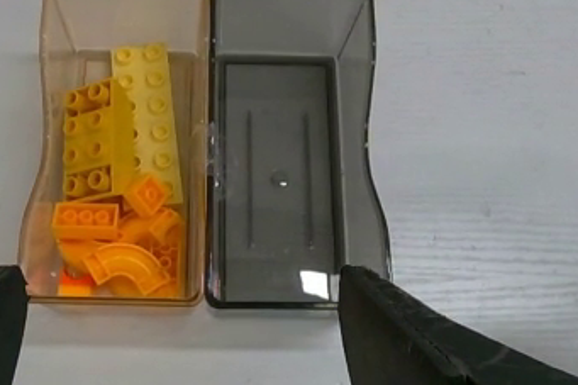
Prompt: Lateral offset direction of the grey container near (294, 202) relative to the TCP: left or right?
Response: right

Prompt: How far does the arm still need to advance before the fingertips are even with the grey container near (294, 202) (centimeters)? No need to be exact.
Response: 15

